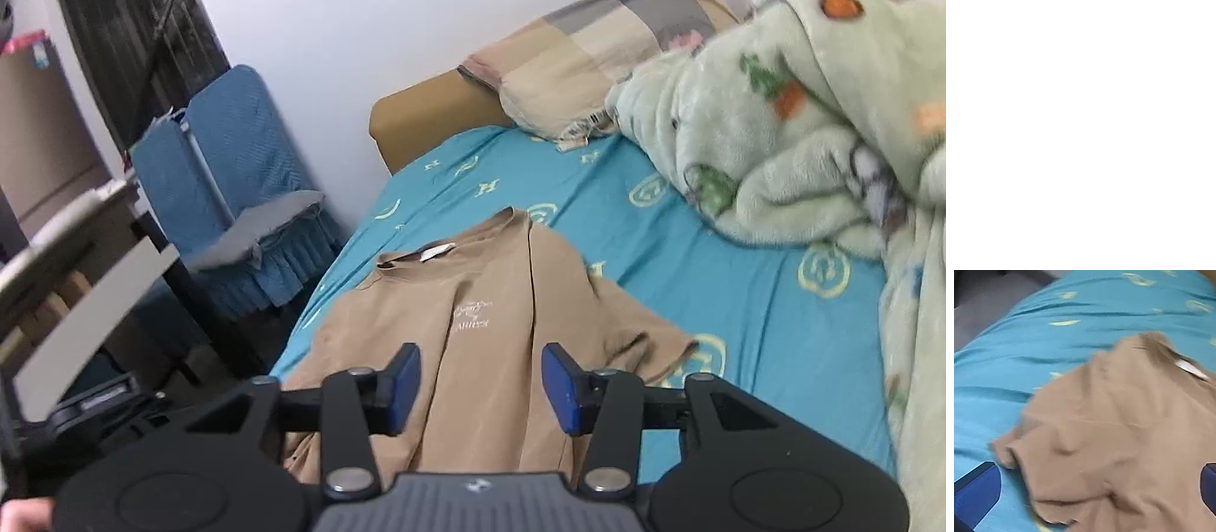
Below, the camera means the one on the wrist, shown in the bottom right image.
Q: How far away does the tan T-shirt located at [1136, 431] sit from the point where this was shot? In mm, please. Return JSON.
A: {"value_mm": 364}
Q: Distance of the teal bed sheet located at [985, 374] from the lens? In mm, please. Return JSON.
A: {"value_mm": 366}
Q: If you measured straight from the point at [1065, 531] to the teal bed sheet located at [985, 374] with a ruler, what would you get? In mm, please. Return JSON.
A: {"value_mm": 187}
Q: Checking: how far is the point at [1107, 272] from my camera right now? In mm, please. Return JSON.
A: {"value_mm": 690}
Q: Which one's further back, the point at [1138, 330] or the point at [1170, 402]? Return JSON.
A: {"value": "point at [1138, 330]"}
Q: What depth does the camera see the point at [1065, 531] at? In mm, please. Return JSON.
A: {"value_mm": 272}
Q: The point at [1073, 287] or the point at [1132, 339], farther from camera? Return JSON.
A: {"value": "point at [1073, 287]"}
